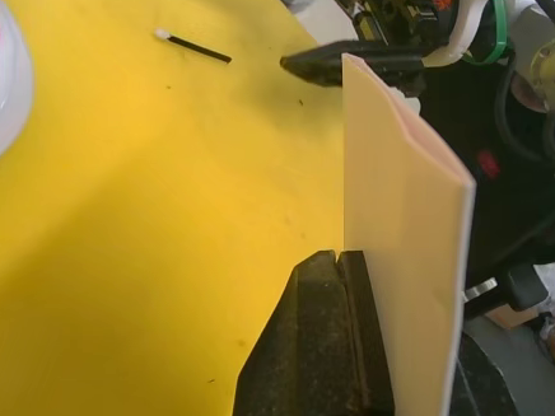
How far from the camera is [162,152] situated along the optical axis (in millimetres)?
198

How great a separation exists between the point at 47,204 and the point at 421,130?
12.2 centimetres

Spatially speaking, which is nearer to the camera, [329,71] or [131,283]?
[131,283]

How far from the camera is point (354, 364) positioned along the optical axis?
0.061m

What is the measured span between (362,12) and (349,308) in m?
0.269

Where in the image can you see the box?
[404, 288]

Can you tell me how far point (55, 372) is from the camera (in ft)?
0.399

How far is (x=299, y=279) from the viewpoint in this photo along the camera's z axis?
0.246 feet

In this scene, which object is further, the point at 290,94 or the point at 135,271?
the point at 290,94

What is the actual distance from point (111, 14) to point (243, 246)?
122 mm

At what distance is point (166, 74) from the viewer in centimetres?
23.1

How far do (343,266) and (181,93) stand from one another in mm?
175

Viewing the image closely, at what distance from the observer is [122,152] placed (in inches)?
7.22

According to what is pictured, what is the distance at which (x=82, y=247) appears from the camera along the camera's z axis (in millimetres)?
148

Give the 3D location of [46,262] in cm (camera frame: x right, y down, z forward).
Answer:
(-6.2, 1.5, 13.8)

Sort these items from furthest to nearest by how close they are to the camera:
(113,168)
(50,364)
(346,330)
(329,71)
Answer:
(329,71), (113,168), (50,364), (346,330)

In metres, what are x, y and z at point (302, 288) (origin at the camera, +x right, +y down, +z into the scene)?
(0.004, 0.012, 0.073)

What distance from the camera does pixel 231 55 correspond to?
0.930ft
